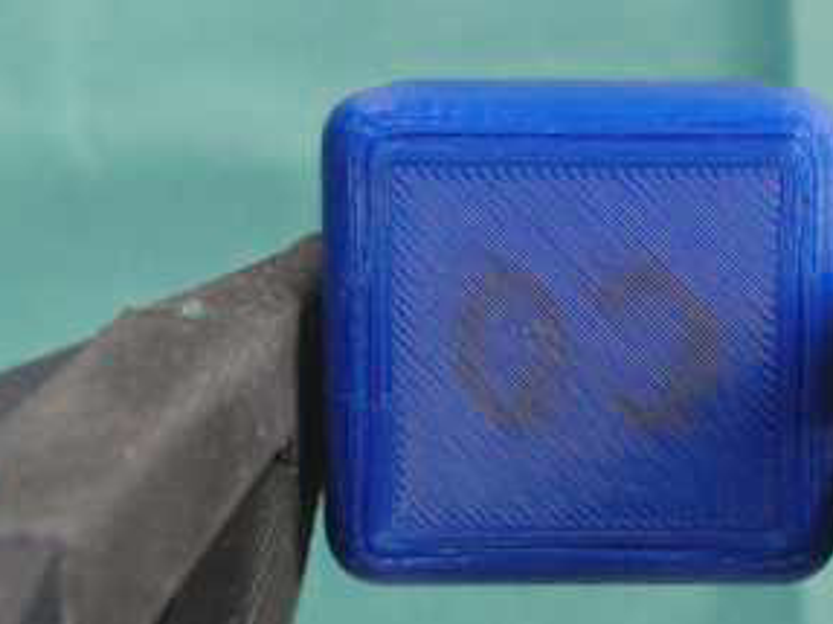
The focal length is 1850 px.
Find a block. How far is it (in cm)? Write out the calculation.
Pixel: (584, 329)
Edges: (584, 85), (584, 581)
Apparent span = 581 - 85 = 496 px
Physical span: about 4.0 cm
Depth = focal length * physical span / apparent span = 1850 * 4.0 / 496 = 14.9 cm
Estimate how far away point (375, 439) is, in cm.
14.6
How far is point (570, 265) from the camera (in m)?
0.146
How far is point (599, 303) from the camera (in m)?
0.146
